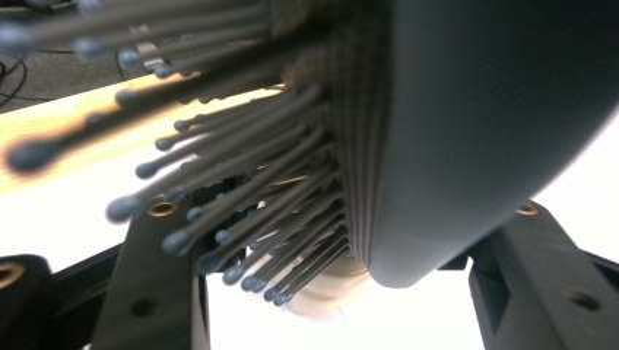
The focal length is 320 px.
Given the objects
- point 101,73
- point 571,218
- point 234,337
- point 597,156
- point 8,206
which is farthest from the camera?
point 101,73

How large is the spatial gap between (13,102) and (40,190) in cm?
119.9

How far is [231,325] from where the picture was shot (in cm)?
18.4

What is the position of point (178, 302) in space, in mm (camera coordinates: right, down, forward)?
(-21, 21, 52)

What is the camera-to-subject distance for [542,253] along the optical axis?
62mm

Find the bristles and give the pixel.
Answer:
(219, 190)

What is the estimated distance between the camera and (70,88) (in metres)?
1.106

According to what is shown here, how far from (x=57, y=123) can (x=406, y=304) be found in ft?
1.008

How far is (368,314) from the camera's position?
0.642 ft

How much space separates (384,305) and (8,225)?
244mm

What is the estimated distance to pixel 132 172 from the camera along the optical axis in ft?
0.745

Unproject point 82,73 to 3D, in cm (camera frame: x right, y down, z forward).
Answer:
(-82.8, -37.1, 114.4)

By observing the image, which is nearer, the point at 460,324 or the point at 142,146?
the point at 460,324

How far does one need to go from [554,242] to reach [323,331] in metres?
0.152

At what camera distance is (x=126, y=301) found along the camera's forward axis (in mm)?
51

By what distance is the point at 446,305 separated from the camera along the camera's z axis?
0.667 feet

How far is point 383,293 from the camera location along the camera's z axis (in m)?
0.203

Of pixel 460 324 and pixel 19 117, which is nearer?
pixel 460 324
